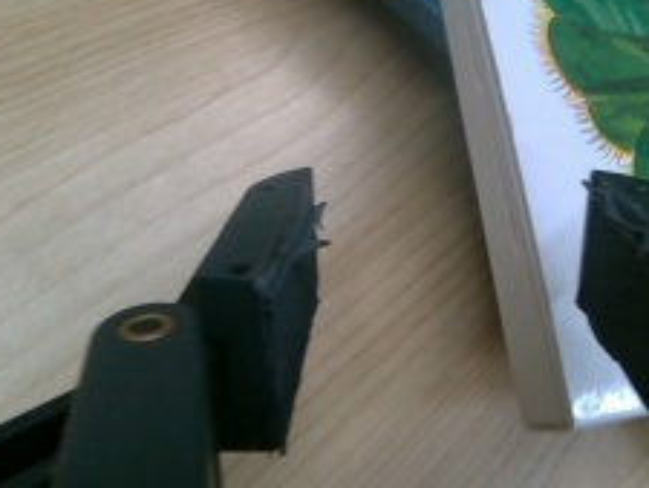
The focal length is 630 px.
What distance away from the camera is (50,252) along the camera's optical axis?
0.14m

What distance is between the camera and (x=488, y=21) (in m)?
0.13

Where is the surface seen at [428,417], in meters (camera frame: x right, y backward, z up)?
(0.024, -0.145, -0.040)

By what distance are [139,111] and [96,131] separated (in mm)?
11

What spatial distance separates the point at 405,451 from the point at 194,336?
0.287ft

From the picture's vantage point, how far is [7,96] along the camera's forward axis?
14.1cm

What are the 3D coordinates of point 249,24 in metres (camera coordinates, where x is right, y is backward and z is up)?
(-0.019, -0.161, 0.057)

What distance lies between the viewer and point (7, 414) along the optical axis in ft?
0.41

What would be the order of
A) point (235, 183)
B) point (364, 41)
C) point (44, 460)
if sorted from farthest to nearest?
point (364, 41), point (235, 183), point (44, 460)

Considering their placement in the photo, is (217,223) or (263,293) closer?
(263,293)

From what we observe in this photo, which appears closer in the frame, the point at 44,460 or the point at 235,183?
the point at 44,460

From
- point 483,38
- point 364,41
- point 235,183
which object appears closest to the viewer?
point 483,38

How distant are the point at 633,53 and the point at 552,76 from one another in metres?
0.02

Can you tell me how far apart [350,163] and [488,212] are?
0.04 metres

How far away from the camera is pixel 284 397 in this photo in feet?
0.26

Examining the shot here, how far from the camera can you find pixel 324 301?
14.6 centimetres

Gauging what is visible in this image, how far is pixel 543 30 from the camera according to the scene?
130mm

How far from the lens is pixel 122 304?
5.32 inches

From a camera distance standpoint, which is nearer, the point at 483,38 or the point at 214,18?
the point at 483,38

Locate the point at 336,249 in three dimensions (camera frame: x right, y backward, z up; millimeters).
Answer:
(3, -150, -1)

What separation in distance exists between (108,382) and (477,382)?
106 mm

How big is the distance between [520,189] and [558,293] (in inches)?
0.80

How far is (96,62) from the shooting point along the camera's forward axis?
148mm
